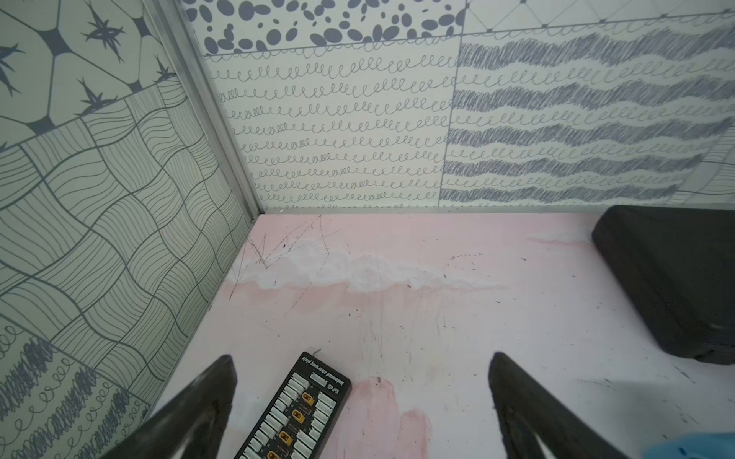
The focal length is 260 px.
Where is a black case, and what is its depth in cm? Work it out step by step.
Pixel: (667, 251)
Endpoints: (663, 207), (663, 349)
Size in the image = 349 - 207 = 142 px
True size ≈ 18.2 cm
Depth = focal length * true size / size in the image = 260 * 18.2 / 142 = 33.3 cm
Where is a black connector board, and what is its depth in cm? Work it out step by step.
Pixel: (294, 424)
Endpoints: (268, 403), (326, 440)
Size in the image = sqrt((326 - 268)^2 + (440 - 403)^2) = 69 px
True size ≈ 6.9 cm
Depth = focal length * true size / size in the image = 260 * 6.9 / 69 = 26.0 cm
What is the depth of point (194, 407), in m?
0.073
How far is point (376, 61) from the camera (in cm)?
37.9
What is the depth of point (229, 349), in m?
0.334
